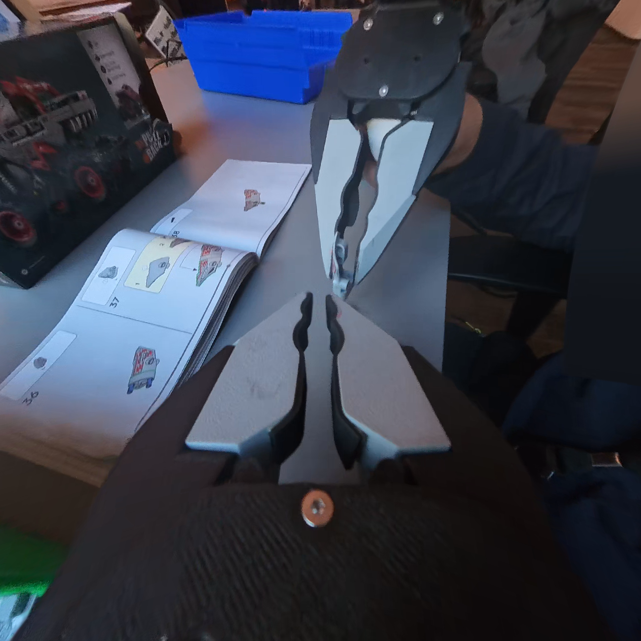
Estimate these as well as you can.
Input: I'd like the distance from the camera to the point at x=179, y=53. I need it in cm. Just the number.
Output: 225.9
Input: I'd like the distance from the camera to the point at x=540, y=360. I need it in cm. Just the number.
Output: 31.1
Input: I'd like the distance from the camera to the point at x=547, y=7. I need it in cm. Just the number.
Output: 81.2
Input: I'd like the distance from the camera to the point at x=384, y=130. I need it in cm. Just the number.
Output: 18.1
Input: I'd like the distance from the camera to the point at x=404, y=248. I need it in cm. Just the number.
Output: 26.5
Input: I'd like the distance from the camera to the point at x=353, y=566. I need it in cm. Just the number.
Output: 4.3
